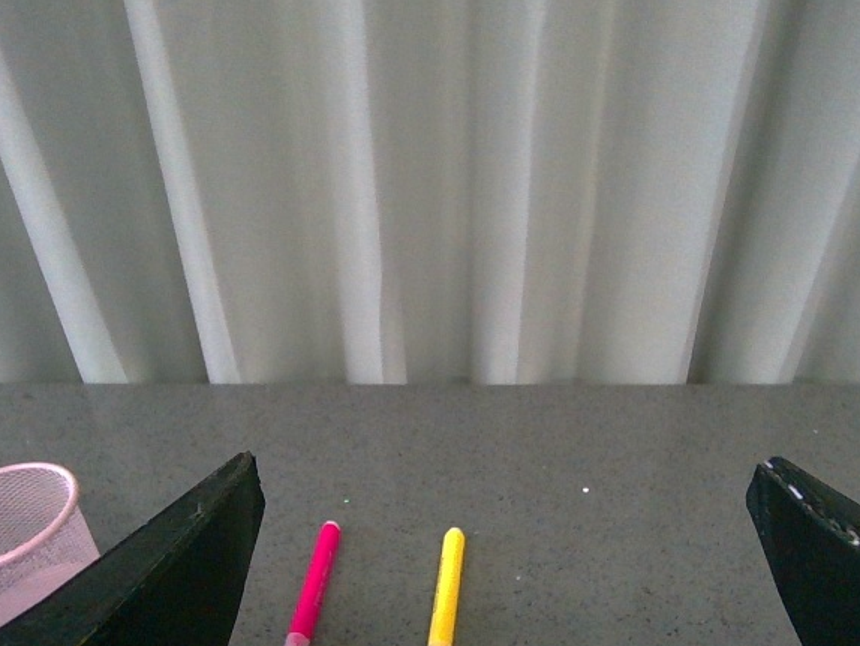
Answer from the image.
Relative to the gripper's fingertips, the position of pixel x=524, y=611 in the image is lower.
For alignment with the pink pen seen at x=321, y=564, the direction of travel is left.
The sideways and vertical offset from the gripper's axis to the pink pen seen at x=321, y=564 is 9.8 centimetres to the left and 28.0 centimetres down.
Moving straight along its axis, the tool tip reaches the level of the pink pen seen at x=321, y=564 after 21.0 centimetres.
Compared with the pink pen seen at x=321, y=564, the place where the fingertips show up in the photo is higher.
